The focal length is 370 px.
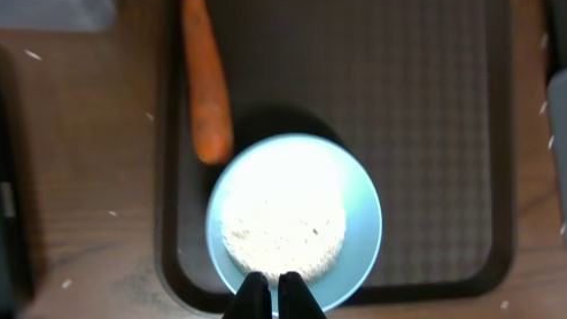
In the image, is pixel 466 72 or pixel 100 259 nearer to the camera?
pixel 100 259

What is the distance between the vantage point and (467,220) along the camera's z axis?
13.05 inches

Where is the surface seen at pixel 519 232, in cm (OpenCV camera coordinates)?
(21.8, 6.7, 34.8)

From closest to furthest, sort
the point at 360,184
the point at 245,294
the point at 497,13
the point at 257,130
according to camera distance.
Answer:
the point at 245,294 < the point at 360,184 < the point at 257,130 < the point at 497,13

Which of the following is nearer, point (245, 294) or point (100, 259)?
point (245, 294)

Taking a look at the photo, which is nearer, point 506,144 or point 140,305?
point 140,305

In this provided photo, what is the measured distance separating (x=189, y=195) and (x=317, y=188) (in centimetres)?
9.6

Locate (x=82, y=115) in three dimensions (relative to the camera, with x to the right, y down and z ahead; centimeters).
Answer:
(-14.8, -3.2, 26.8)

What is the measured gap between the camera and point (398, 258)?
315 mm

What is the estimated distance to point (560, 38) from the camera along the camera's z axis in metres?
0.35

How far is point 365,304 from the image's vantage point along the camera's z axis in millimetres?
303

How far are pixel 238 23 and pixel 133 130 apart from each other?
0.12 metres

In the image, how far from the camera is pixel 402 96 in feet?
1.06

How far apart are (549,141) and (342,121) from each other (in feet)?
0.70

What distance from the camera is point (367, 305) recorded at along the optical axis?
0.998 ft

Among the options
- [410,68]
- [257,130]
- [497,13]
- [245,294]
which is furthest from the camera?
[497,13]

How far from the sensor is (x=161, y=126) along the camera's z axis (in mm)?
279

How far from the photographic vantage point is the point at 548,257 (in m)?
0.35

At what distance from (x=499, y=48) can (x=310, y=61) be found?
0.611 ft

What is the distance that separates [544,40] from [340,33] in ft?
0.70

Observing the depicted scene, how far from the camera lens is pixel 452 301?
319 millimetres

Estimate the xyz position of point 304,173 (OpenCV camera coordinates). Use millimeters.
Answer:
(15, 10, 270)

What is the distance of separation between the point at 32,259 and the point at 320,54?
26.6 centimetres
